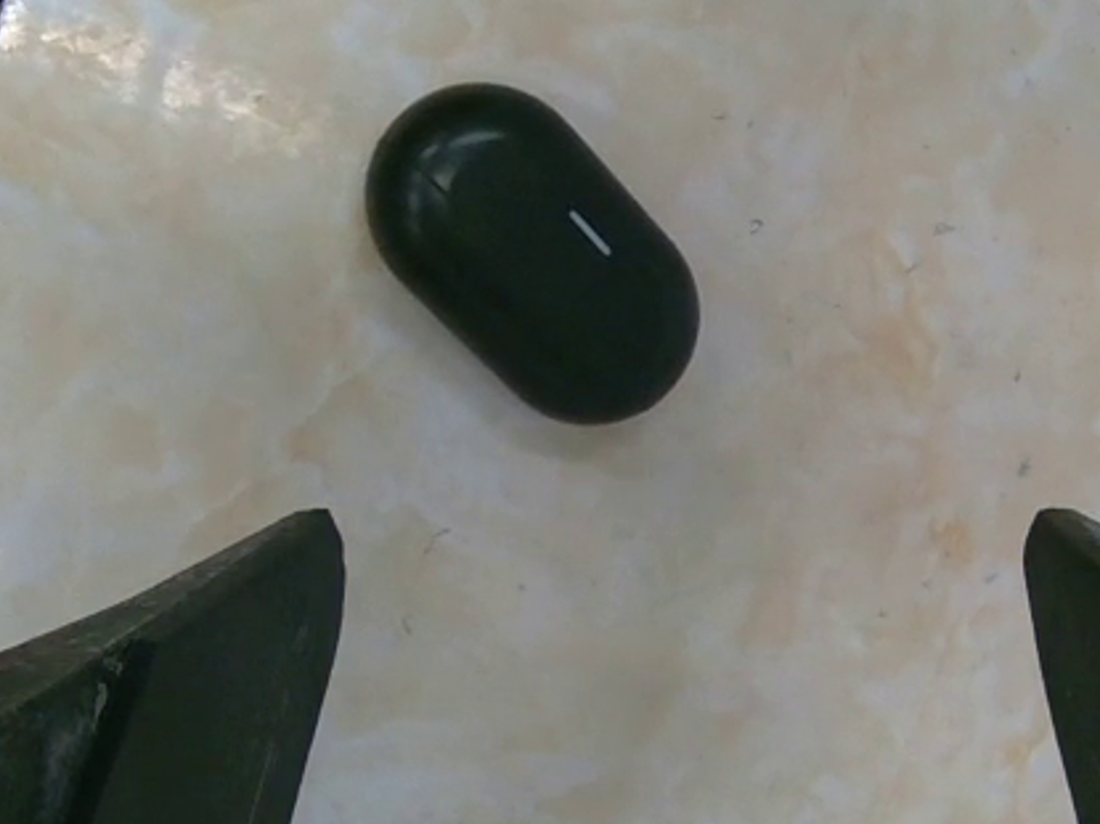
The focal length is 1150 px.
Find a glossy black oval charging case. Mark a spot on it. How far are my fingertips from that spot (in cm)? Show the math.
Where the fingertips would meet: pixel (683, 540), depth ≈ 14.9 cm
Glossy black oval charging case: pixel (512, 234), depth ≈ 18.9 cm
Forward = object depth − fingertip depth = 18.9 − 14.9 = 4.0 cm
Right of the fingertips ≈ -2.9 cm
Down from the fingertips ≈ -4.5 cm
Distance = √(forward² + right² + down²) = √(4.0² + (-2.9)² + (-4.5)²) = 6.7 cm
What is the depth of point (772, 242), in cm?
23.6
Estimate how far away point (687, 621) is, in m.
0.240
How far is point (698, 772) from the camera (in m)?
0.246
